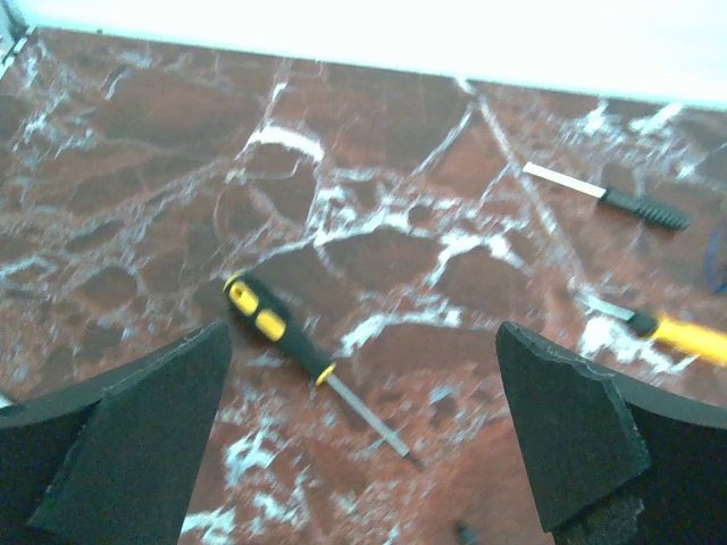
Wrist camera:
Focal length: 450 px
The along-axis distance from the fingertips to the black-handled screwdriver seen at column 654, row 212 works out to 20 cm.
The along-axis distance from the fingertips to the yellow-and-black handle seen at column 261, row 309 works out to 7 cm.
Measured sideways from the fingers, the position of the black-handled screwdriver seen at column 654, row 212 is 25 cm to the right.
